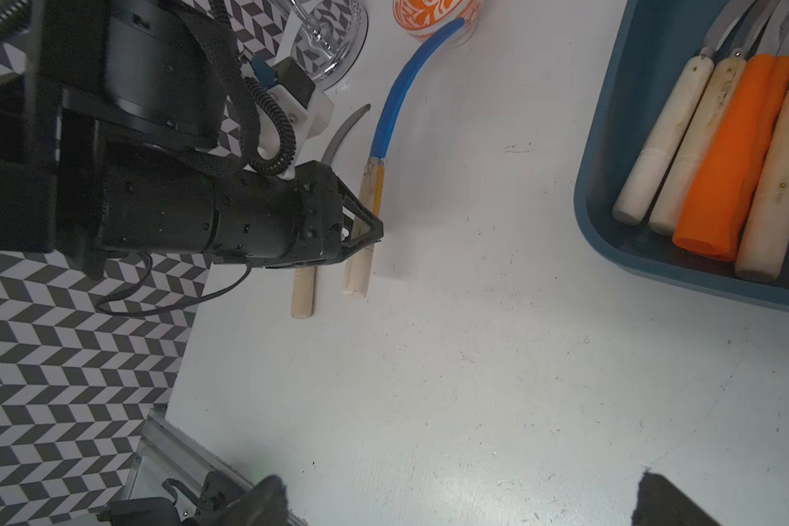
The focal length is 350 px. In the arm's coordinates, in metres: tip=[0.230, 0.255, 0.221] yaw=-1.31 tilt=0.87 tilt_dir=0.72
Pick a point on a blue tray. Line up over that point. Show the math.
Blue tray: pixel (675, 2)
Where the gripper would land: (565, 429)
Offset right in the image ≈ 0.123 m
Offset up in the image ≈ 0.321 m
Image right, in the arm's axes = (cos(yaw), sin(yaw)) = (cos(-1.31), sin(-1.31)) = (0.258, -0.966)
Image up, in the arm's axes = (-sin(yaw), cos(yaw)) = (0.966, 0.258)
Move = offset right × image right + offset up × image up = 0.123 × (0.258, -0.966) + 0.321 × (0.966, 0.258) = (0.342, -0.036) m
New position = tip + move = (0.230, 0.255) + (0.342, -0.036) = (0.572, 0.219) m
Length of the move = √(0.342² + (-0.036)²) = 0.344 m
Lined up before moving (within 0.02 m)? 0.344 ≥ 0.02, so no
